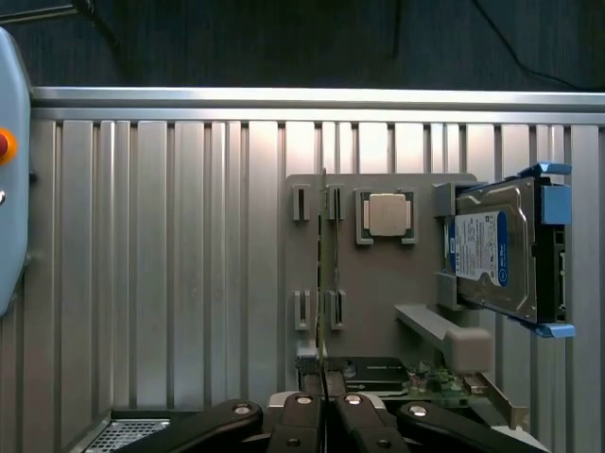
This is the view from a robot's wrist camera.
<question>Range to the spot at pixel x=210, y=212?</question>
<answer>The spot at pixel x=210, y=212 sits about 39.9 centimeters away.</answer>
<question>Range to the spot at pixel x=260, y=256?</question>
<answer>The spot at pixel x=260, y=256 sits about 39.8 centimeters away.</answer>
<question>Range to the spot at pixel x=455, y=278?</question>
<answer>The spot at pixel x=455, y=278 sits about 36.2 centimeters away.</answer>
